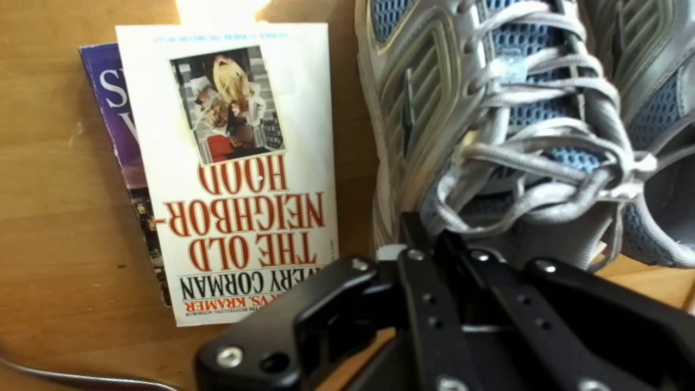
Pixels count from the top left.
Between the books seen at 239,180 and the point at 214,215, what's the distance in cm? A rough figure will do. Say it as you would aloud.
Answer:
Three centimetres.
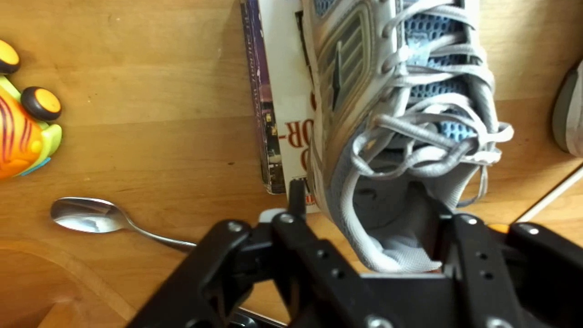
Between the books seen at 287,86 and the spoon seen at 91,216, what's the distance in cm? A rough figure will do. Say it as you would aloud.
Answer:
Twenty-two centimetres.
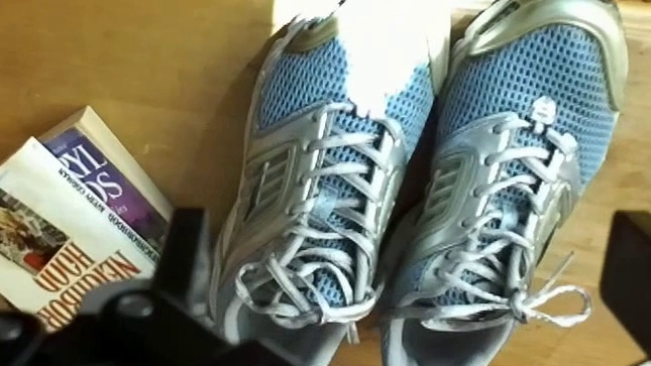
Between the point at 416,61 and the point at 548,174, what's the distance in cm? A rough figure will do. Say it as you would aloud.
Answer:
Nine centimetres.
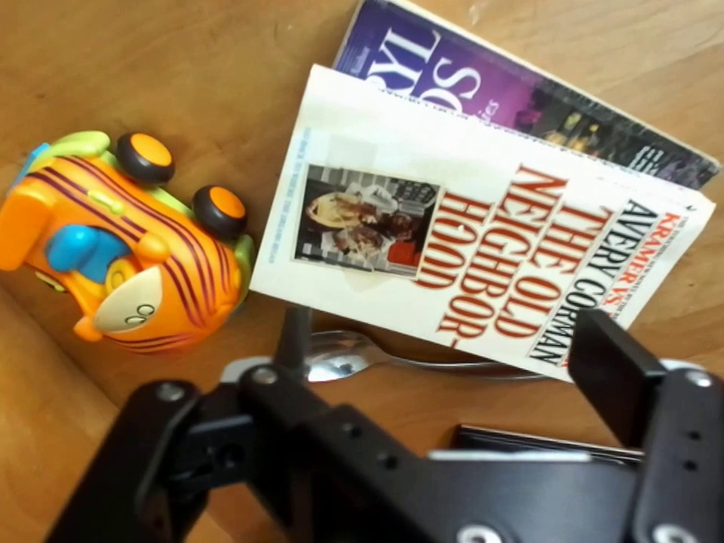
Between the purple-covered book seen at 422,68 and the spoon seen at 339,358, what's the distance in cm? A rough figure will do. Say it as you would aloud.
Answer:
Seventeen centimetres.
